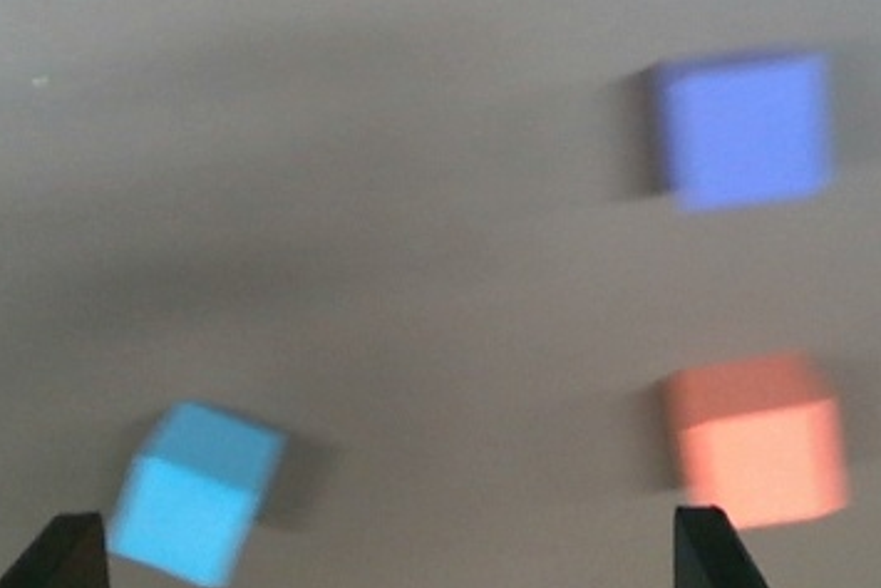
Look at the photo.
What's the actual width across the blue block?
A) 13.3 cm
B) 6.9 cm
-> B)
